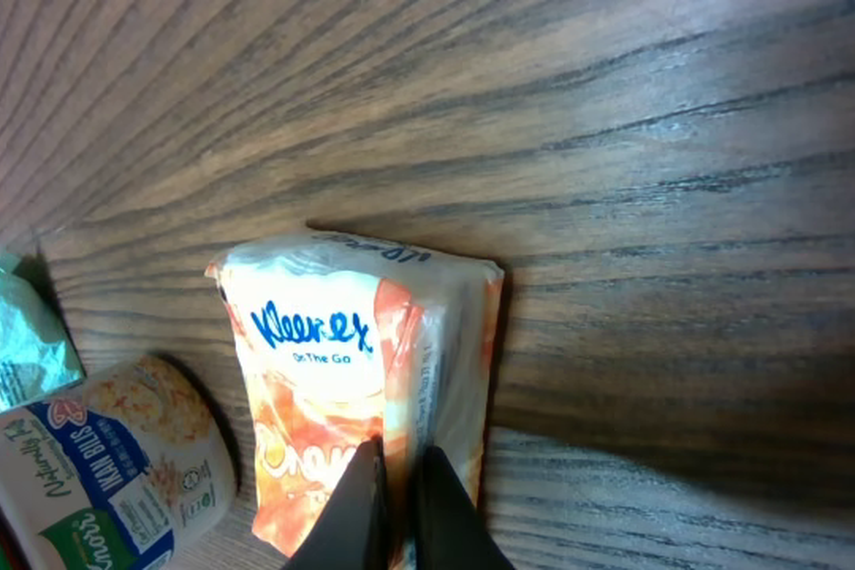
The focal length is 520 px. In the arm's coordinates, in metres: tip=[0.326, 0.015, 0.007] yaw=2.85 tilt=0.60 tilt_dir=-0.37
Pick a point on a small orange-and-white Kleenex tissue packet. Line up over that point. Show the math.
Small orange-and-white Kleenex tissue packet: pixel (333, 364)
Spot straight below the gripper: (452, 423)
Offset right in the picture: about -0.017 m
Offset up in the picture: about 0.017 m
Picture right, in the arm's axes = (cos(yaw), sin(yaw)) = (cos(2.85), sin(2.85)) = (-0.958, 0.287)
Picture up, in the arm's axes = (-sin(yaw), cos(yaw)) = (-0.287, -0.958)
Move = offset right * picture right + offset up * picture up = -0.017 * (-0.958, 0.287) + 0.017 * (-0.287, -0.958) = (0.011, -0.021) m
New position = tip + move = (0.326, 0.015) + (0.011, -0.021) = (0.337, -0.006) m
Length of the move = sqrt(0.011^2 + (-0.021)^2) = 0.024 m
Lined up already (within 0.02 m)? 0.024 >= 0.02, so no
